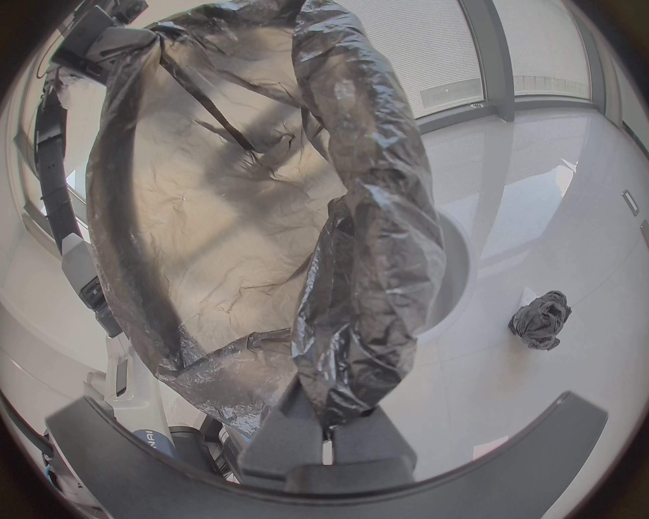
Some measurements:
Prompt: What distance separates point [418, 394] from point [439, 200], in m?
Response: 0.555 m or so.

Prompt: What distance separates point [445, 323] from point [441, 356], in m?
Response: 0.250 m or so.

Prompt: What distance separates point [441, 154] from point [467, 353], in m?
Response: 0.724 m or so.

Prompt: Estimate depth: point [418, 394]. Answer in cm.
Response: Roughly 30.0 cm.

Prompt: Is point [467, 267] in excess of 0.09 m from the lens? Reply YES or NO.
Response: YES

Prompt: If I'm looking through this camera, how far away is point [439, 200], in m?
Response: That's 0.492 m.

